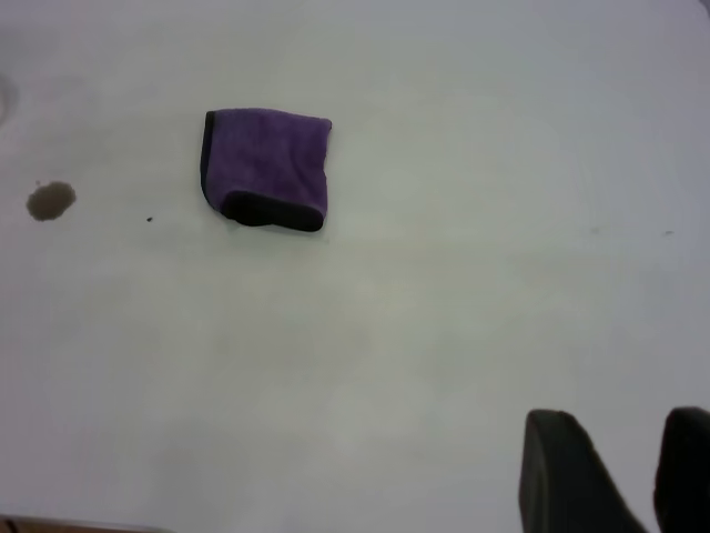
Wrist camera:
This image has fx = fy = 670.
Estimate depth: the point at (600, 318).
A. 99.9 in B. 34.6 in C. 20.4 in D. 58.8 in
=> C. 20.4 in
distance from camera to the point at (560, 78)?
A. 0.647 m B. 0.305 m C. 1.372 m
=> A. 0.647 m
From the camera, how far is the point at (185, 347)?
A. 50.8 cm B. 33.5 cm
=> A. 50.8 cm
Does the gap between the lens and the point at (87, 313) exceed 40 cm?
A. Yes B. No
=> A. Yes
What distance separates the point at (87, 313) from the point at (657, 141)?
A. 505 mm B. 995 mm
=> A. 505 mm
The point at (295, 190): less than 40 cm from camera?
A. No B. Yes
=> A. No
